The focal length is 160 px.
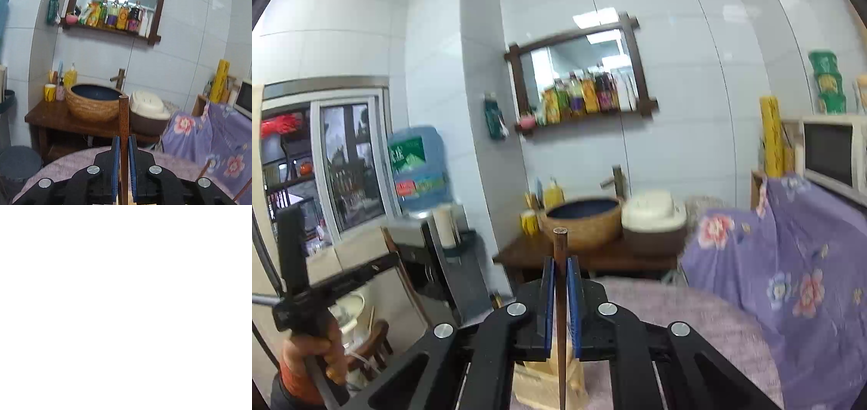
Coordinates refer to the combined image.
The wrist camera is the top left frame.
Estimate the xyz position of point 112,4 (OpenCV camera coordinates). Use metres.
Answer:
(-0.099, -0.702, 0.971)

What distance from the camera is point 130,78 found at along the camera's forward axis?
4.030 ft

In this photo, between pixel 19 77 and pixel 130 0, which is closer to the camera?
pixel 19 77

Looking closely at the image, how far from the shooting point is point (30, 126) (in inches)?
33.13

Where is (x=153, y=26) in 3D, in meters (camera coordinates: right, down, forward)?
(0.208, -0.575, 1.079)

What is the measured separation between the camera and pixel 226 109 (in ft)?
3.180

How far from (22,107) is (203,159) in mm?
1190

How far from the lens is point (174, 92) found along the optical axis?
131.5 cm

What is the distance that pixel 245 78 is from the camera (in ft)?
2.970

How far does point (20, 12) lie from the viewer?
608mm

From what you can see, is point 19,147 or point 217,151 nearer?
point 19,147

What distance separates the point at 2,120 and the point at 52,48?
620 mm

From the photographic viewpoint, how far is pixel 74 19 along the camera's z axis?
937mm

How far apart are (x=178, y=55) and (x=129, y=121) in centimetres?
72.5

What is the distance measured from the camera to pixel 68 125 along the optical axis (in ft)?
2.611

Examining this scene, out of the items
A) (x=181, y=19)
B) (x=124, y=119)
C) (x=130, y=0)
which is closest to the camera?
(x=124, y=119)

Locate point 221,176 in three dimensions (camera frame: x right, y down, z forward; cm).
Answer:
(60.4, 47.1, 77.8)

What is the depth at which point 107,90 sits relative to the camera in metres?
1.108

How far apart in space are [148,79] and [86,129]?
68.1 cm

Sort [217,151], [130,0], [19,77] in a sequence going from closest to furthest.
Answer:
[19,77] < [217,151] < [130,0]

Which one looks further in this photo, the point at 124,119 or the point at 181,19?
the point at 181,19

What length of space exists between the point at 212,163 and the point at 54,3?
1.455m

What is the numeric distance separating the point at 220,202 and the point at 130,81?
3.953ft
